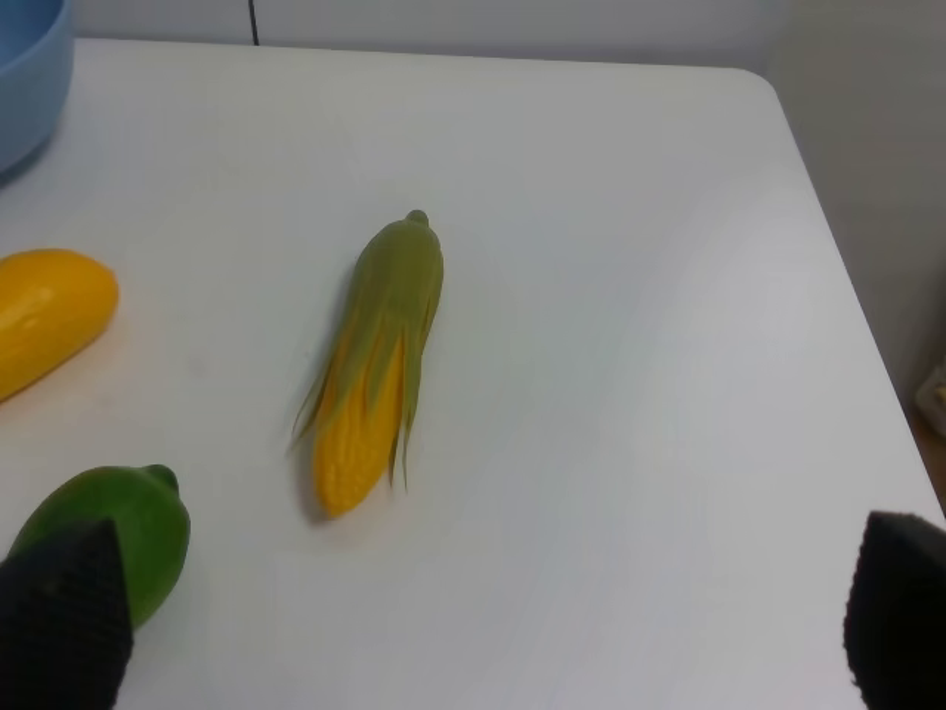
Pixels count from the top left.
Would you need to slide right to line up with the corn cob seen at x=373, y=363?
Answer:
No
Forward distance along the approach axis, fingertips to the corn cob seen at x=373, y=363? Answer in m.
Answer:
0.29
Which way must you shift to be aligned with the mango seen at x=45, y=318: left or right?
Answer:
left
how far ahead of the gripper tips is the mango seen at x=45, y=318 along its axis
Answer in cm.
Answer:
31
